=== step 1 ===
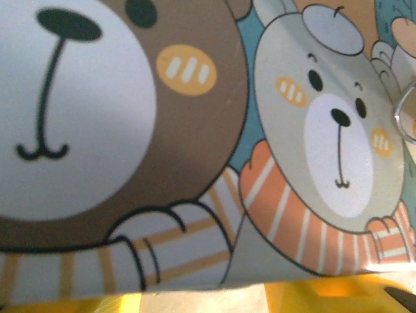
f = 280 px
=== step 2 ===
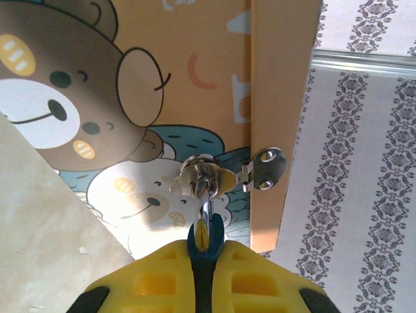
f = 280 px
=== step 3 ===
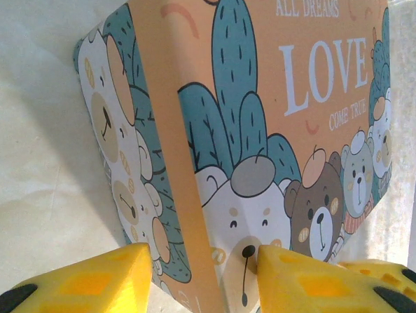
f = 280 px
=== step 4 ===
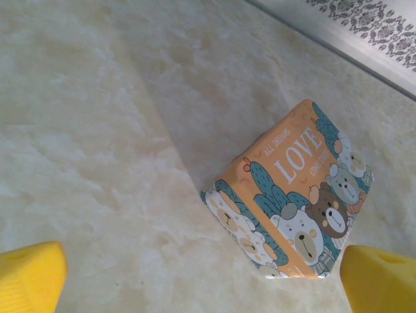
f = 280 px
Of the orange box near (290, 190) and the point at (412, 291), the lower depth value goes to the point at (412, 291).
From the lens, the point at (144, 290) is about 236 mm away.
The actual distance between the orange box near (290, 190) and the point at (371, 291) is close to 184 mm.
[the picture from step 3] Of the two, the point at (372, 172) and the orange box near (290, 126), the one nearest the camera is the orange box near (290, 126).
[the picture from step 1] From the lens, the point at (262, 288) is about 123 mm away.
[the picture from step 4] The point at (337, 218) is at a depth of 278 mm.
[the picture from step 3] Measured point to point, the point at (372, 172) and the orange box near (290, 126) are 100 mm apart.
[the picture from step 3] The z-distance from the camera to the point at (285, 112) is 99 mm.
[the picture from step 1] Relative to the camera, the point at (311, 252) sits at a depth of 72 mm.
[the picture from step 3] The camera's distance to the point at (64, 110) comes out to 117 mm.
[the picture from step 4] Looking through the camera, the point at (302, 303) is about 305 mm away.
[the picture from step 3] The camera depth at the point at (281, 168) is 100 mm.
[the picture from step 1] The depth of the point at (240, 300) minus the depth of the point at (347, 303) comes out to 58 mm.
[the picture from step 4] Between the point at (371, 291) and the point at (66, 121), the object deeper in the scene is the point at (66, 121).
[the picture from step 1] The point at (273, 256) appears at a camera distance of 69 mm.
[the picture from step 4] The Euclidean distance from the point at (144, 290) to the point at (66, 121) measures 173 mm.
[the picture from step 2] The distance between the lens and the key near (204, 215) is 81 mm.
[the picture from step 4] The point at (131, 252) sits 244 mm from the camera.
